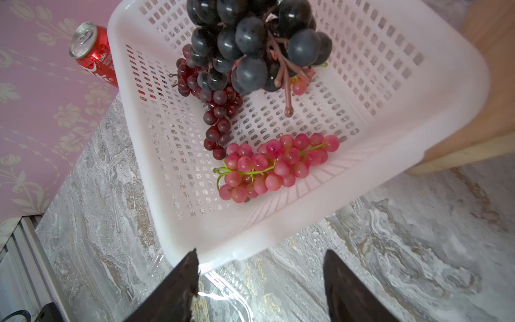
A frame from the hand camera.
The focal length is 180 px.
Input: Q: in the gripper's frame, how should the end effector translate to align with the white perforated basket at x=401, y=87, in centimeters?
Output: 12.6 right, 6.8 up
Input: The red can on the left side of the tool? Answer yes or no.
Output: Yes
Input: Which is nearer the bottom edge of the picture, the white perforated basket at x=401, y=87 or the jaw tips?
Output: The jaw tips
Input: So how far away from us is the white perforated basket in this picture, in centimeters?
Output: 15.9
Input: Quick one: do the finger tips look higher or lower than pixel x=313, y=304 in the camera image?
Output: Higher
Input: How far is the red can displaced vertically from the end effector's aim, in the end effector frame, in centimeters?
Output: 9.9 up
